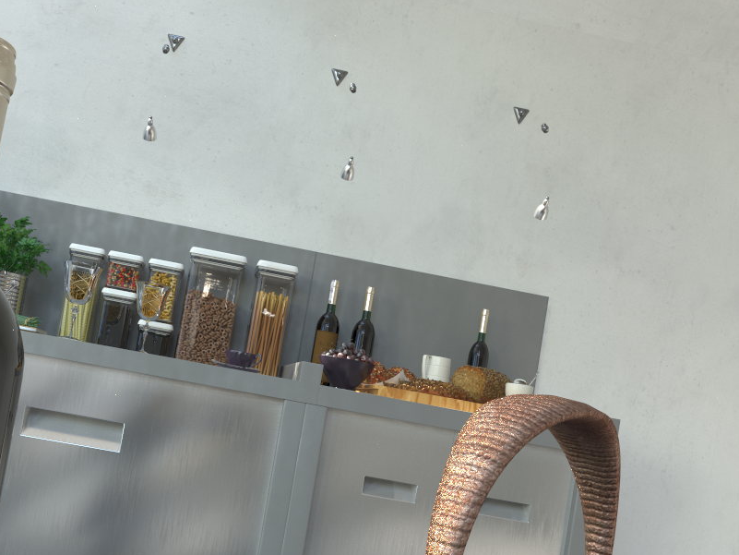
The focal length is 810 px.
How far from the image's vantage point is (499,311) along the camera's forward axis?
2.67 meters

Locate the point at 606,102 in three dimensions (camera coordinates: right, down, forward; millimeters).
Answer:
(774, -566, 2851)

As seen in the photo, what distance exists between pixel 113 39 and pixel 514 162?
1338 millimetres

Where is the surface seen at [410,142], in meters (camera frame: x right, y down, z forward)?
(0.13, -0.43, 2.70)

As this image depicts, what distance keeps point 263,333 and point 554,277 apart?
0.99 metres

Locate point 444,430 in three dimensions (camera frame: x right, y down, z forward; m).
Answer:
(0.18, 0.38, 2.04)

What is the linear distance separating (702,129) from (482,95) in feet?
2.47

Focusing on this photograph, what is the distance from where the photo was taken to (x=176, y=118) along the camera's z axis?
2553 millimetres

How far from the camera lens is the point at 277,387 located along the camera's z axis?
1942mm

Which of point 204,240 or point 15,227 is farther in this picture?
point 204,240

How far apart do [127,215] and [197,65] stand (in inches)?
21.0

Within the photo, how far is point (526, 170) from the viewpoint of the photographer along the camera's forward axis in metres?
2.76

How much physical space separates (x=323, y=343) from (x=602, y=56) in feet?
4.44

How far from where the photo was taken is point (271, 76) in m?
2.63

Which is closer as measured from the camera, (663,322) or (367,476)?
(367,476)

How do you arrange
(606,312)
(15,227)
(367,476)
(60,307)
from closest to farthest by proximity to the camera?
(367,476), (15,227), (60,307), (606,312)

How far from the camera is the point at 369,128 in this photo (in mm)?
2676

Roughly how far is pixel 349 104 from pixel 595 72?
0.83 meters

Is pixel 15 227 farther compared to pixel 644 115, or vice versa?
pixel 644 115

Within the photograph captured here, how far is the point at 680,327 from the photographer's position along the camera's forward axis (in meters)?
2.80

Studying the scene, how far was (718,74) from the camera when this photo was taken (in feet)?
9.65

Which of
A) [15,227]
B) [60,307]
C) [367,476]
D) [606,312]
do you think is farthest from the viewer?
[606,312]

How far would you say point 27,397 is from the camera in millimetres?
1840
